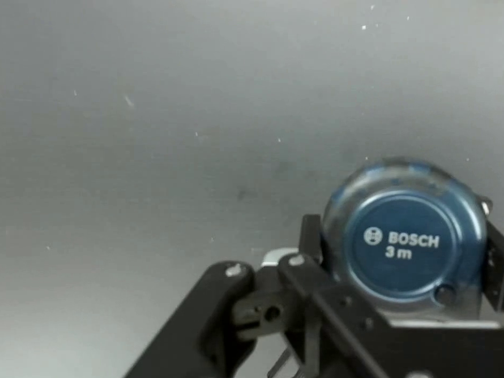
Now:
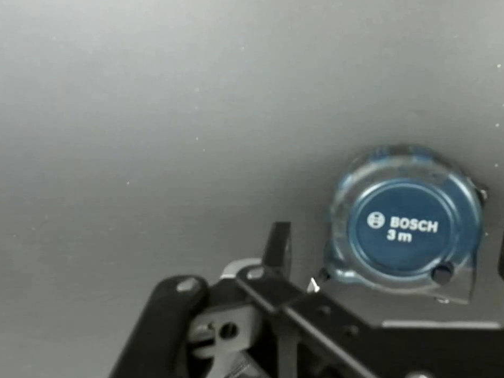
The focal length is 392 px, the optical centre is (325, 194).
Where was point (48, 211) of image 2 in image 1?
out of view
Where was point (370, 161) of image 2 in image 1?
moved
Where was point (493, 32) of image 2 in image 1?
out of view
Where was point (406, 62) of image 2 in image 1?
out of view
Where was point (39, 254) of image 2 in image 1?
out of view
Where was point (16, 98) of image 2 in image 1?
out of view
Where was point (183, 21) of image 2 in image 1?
out of view
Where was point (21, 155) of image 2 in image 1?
out of view
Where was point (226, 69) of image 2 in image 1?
out of view
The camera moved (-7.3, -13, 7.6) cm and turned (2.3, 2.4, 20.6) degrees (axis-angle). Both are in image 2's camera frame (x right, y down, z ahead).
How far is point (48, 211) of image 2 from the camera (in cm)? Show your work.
Match in image 1: out of view, so can't triangulate
Estimated depth ≈ 21.1 cm
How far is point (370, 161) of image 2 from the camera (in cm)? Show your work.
Match in image 1: it moved, so can't triangulate
Estimated depth ≈ 16.0 cm
